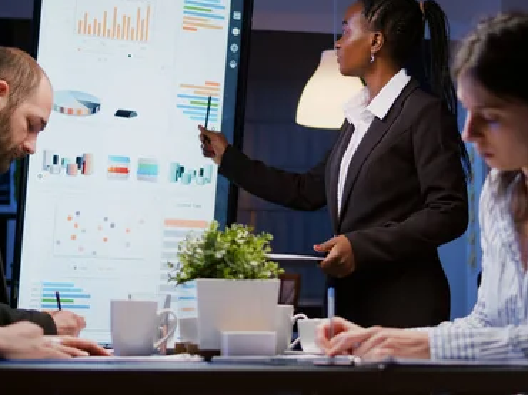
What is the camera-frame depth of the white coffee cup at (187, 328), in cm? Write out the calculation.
Opposite edges: (188, 316), (188, 343)
True size across the line of sight: about 4.3 cm
Apparent size = 343 - 316 = 27 px
Focal length: about 1080 px
Depth = focal length * true size / apparent size = 1080 * 4.3 / 27 = 172.0 cm
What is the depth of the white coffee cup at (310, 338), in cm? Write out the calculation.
Opposite edges: (312, 318), (312, 354)
True size across the line of sight: about 6.0 cm
Apparent size = 354 - 318 = 36 px
Depth = focal length * true size / apparent size = 1080 * 6.0 / 36 = 180.0 cm
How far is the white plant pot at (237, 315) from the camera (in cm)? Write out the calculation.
Opposite edges: (197, 314), (275, 314)
True size across the line of sight: about 11.6 cm
Apparent size = 275 - 197 = 78 px
Depth = focal length * true size / apparent size = 1080 * 11.6 / 78 = 160.6 cm
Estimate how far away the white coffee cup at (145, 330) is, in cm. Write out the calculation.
Opposite edges: (110, 327), (176, 327)
True size across the line of sight: about 11.1 cm
Apparent size = 176 - 110 = 66 px
Depth = focal length * true size / apparent size = 1080 * 11.1 / 66 = 181.6 cm
